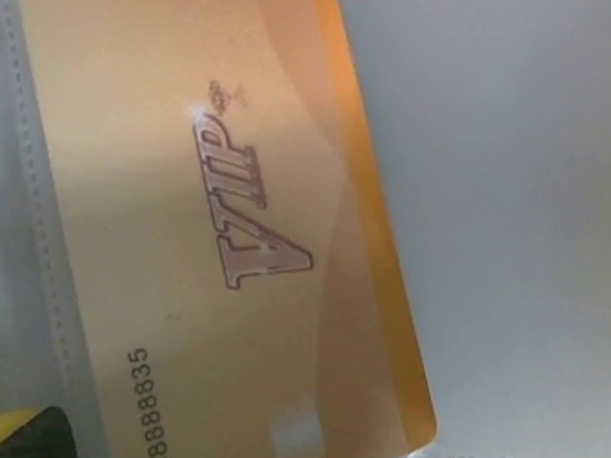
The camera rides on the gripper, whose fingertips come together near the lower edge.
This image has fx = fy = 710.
Q: In which direction and by how much should the end effector translate sideways to align with the card holder at (517, 164)?
A. 2 centimeters left
B. 2 centimeters right
A: B. 2 centimeters right
Q: Do you know how far the fingertips are from the gold credit card at (226, 271)?
A. 4 centimeters
B. 6 centimeters
C. 11 centimeters
A: A. 4 centimeters
Q: How far to go forward till I'm level with the card holder at (517, 164)?
A. 4 centimeters
B. 2 centimeters
C. 1 centimeter
A: A. 4 centimeters
